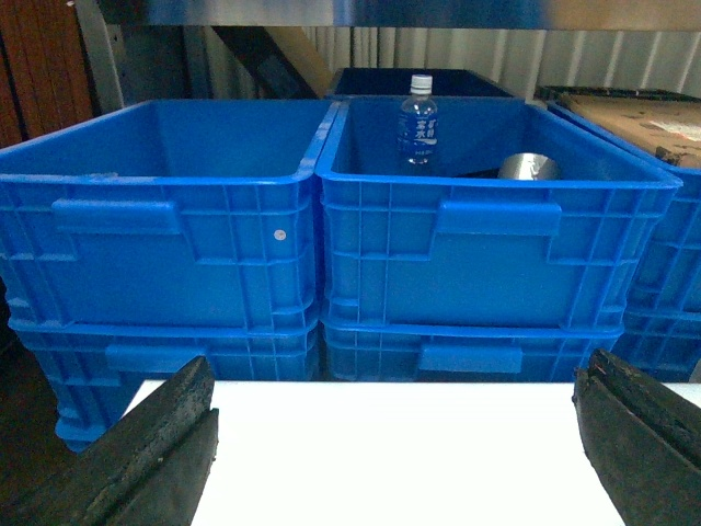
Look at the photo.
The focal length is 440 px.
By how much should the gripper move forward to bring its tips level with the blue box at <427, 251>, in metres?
The axial distance from the jaws to the blue box at <427, 251> is 0.284m.
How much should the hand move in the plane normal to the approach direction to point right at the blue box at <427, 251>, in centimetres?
The sideways and vertical offset from the gripper's axis to the blue box at <427, 251> is 5.6cm to the right and 11.8cm down.
